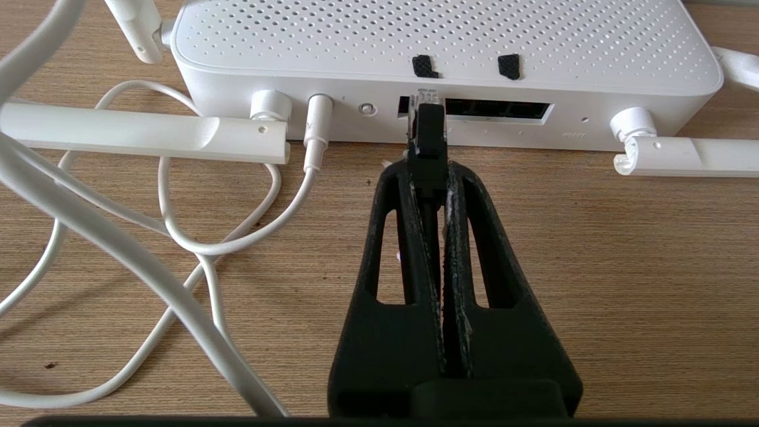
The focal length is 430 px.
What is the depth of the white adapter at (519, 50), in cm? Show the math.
True size ≈ 19.9 cm
Edges: (171, 50), (710, 50)
Apparent size = 710 − 171 = 539 px
Distance from the camera = focal length × true size / apparent size = 430 × 19.9 / 539 = 15.9 cm
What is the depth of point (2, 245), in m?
0.14
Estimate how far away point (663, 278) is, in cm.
15.0
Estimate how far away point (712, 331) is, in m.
0.14
